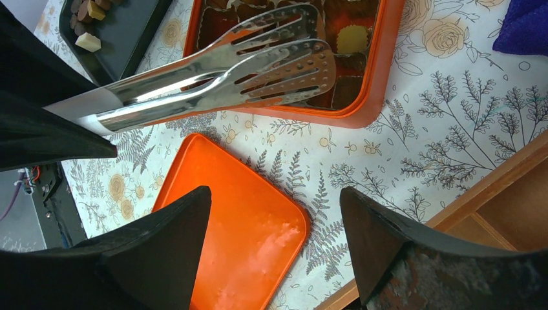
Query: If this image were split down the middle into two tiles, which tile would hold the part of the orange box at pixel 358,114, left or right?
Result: right
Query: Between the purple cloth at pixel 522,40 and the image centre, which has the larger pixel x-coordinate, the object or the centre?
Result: the object
